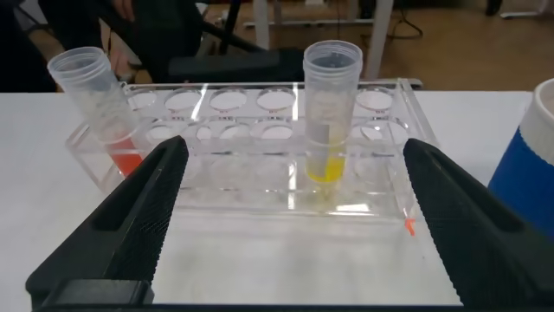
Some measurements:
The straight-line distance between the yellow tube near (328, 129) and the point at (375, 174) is 0.088 metres.
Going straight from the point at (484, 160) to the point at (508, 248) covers 0.207 metres.
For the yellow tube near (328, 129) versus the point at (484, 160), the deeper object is the point at (484, 160).
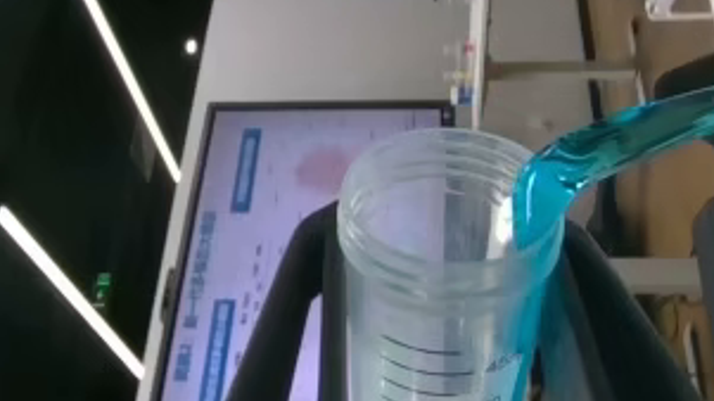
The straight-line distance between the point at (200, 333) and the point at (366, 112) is 1.222 metres.
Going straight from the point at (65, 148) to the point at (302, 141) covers 1.836 metres.
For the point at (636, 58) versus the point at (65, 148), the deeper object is the point at (65, 148).
